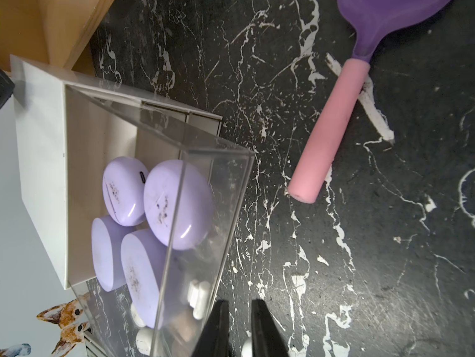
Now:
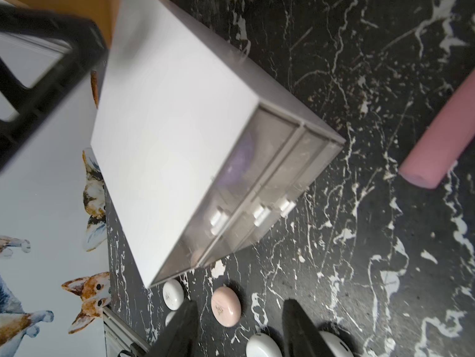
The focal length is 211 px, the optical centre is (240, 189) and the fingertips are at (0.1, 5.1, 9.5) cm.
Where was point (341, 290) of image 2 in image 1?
[266, 295]
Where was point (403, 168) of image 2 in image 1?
[289, 187]
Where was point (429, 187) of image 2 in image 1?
[309, 202]
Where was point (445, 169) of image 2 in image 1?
[319, 186]
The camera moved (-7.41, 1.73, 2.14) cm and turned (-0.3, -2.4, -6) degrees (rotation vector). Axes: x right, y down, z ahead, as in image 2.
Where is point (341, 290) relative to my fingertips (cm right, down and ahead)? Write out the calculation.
Match in image 1: (266, 295)
Lens distortion: small
Without the rotation = (266, 295) rotated by (0.3, 2.4, 6) degrees = (264, 297)
Disparity in x = 264 - 341 = -77 px
Pixels from centre = 264 - 240 = 24 px
Depth = (focal length · move right - pixels from centre · move ahead) / disparity = (211 · (-7.41) - 24 · 2.14) / (-77) = (-1563.51 - 51.36) / (-77) = -1614.87 / (-77) = 21.0 cm
Right of the camera ≈ 10.1 cm
Down from the camera ≈ 9.3 cm
Offset = (right, down, depth) - fingertips = (10.1, 9.3, 21.0) - (0.1, 5.1, 9.5) = (10.0, 4.2, 11.5) cm
Would the fingertips close on that exact spot? no
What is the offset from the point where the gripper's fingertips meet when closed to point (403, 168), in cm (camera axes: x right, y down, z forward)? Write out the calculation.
Match in image 1: (289, 187)
Lens distortion: small
Without the rotation = (289, 187) rotated by (0.3, 2.4, 6) degrees = (298, 192)
Disparity in x = 298 - 403 = -105 px
Pixels from centre = 298 - 240 = 58 px
Depth = (focal length · move right - pixels from centre · move ahead) / disparity = (211 · (-7.41) - 58 · 2.14) / (-105) = (-1563.51 - 124.12) / (-105) = -1687.63 / (-105) = 16.1 cm
Right of the camera ≈ 12.6 cm
Down from the camera ≈ -1.5 cm
Offset = (right, down, depth) - fingertips = (12.6, -1.5, 16.1) - (0.1, 5.1, 9.5) = (12.5, -6.6, 6.6) cm
Would the fingertips close on that exact spot? no
